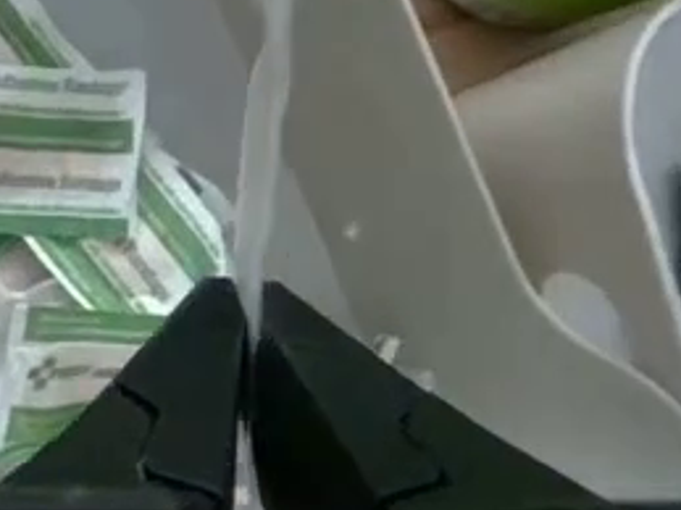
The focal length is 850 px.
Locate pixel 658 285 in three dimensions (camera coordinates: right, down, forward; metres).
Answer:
(0.048, 0.004, 0.145)

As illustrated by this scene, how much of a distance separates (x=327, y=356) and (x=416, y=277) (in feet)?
0.32

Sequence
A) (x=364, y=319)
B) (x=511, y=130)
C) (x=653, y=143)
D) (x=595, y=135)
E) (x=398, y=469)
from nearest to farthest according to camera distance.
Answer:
(x=398, y=469) → (x=595, y=135) → (x=511, y=130) → (x=364, y=319) → (x=653, y=143)

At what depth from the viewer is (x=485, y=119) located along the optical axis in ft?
0.58

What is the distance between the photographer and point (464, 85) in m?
0.23

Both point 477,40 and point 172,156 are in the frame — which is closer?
point 172,156

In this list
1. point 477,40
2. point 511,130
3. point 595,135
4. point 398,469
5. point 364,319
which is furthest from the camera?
point 477,40

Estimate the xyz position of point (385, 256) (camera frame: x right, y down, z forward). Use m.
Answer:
(0.008, 0.000, 0.186)

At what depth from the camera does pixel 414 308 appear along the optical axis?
0.19 m

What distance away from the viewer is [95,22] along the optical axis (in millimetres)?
175

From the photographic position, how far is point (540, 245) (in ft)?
0.54

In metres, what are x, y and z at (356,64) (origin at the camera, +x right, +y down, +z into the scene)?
(0.003, -0.037, 0.166)

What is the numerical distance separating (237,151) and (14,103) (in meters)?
0.05

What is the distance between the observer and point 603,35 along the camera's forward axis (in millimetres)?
158

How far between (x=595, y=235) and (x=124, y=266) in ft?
0.29

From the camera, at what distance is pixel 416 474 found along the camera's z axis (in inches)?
2.55

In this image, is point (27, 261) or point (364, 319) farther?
point (364, 319)

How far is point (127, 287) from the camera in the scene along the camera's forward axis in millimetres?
169

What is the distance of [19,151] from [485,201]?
0.292 feet

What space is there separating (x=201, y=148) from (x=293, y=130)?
2.1 centimetres

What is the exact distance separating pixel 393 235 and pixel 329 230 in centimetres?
2.1

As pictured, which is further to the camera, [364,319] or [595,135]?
[364,319]

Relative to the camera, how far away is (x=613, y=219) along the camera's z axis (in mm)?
148
